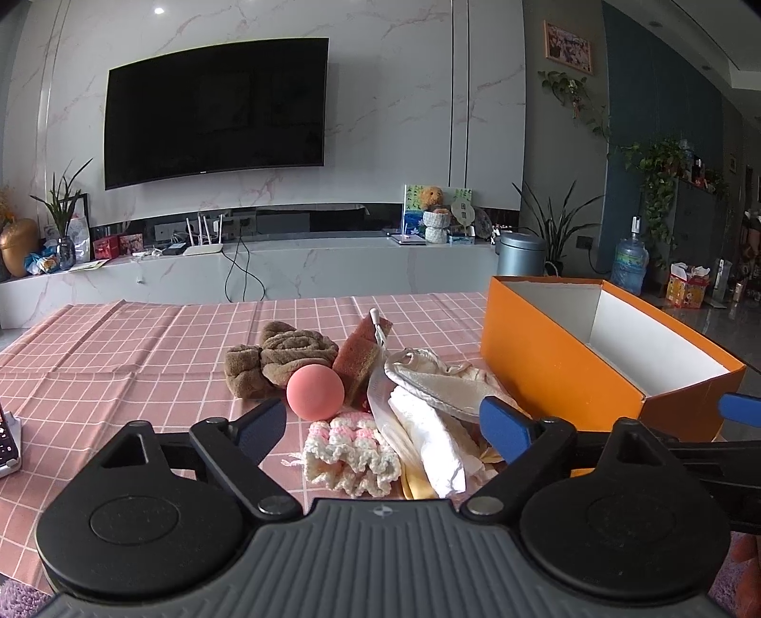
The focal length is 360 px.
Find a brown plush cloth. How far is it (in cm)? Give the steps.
Location: (357, 355)
Opposite edges: (338, 353), (372, 365)
Apparent span = sqrt((372 - 338)^2 + (365 - 353)^2) = 36 px
Physical span ≈ 3.5 cm
Depth = focal length * physical span / apparent span = 360 * 3.5 / 36 = 35.0 cm
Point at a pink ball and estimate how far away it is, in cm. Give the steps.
Location: (315, 387)
Opposite edges: (286, 392), (344, 392)
Apparent span = 344 - 286 = 58 px
Physical span ≈ 5.2 cm
Depth = focal length * physical span / apparent span = 360 * 5.2 / 58 = 32.3 cm
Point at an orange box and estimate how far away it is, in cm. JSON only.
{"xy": [580, 351], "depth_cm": 27.5}
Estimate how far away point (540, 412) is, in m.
0.339
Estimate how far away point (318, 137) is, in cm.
152.3
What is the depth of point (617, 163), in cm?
193.8
